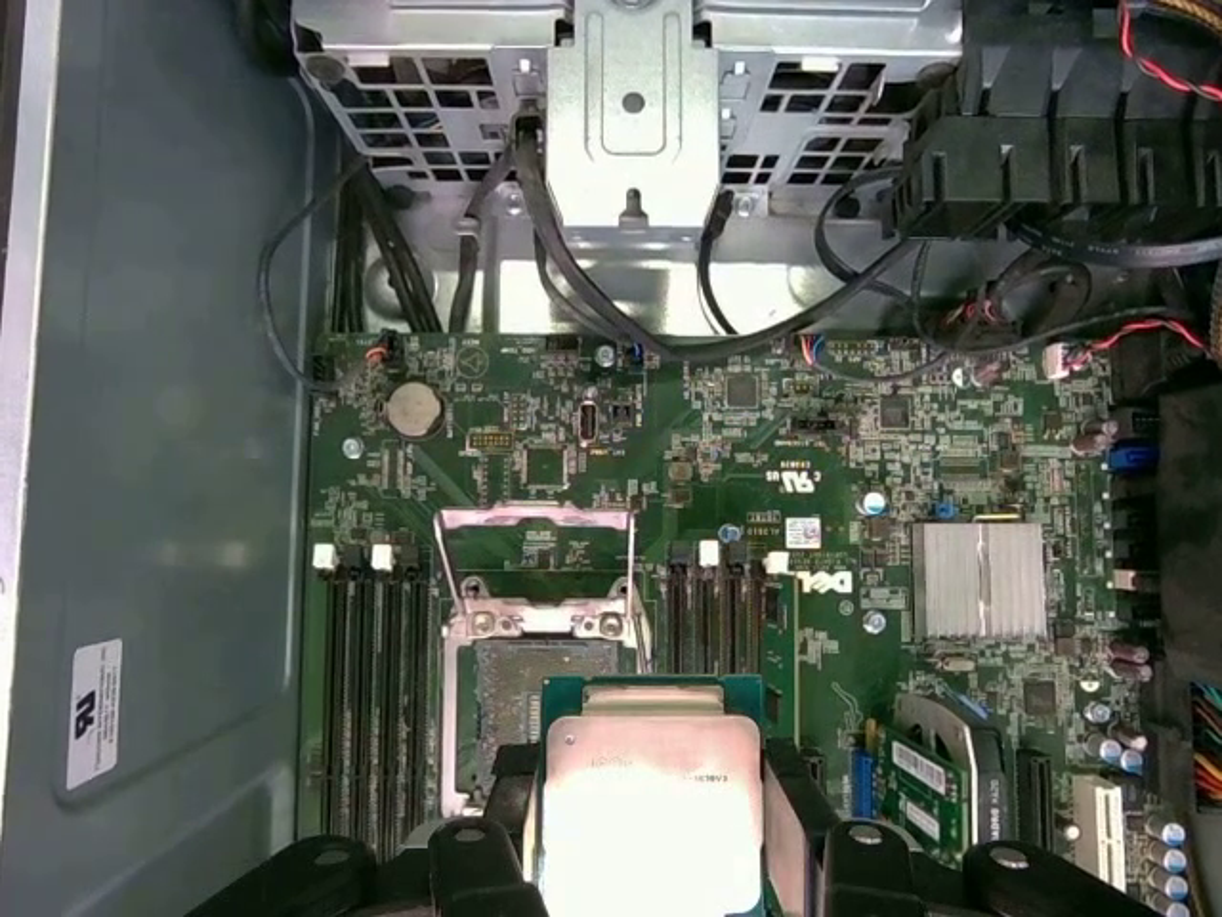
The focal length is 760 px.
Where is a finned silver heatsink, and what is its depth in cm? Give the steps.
Position in the image: (978, 572)
Opposite edges: (915, 580), (1043, 580)
Apparent span = 1043 − 915 = 128 px
Real span ≈ 4.5 cm
Depth = focal length × real span ÷ apparent span = 760 × 4.5 ÷ 128 = 26.7 cm
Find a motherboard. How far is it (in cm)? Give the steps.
Position in the image: (888, 549)
Opposite edges: (308, 583), (1120, 618)
Apparent span = √((1120 − 308)² + (618 − 583)²) = 813 px
Real span ≈ 30.2 cm
Depth = focal length × real span ÷ apparent span = 760 × 30.2 ÷ 813 = 28.2 cm
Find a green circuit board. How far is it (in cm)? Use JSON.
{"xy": [753, 457], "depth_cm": 28.5}
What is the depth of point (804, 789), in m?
0.124
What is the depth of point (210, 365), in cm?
21.8
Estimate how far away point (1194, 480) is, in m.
0.243
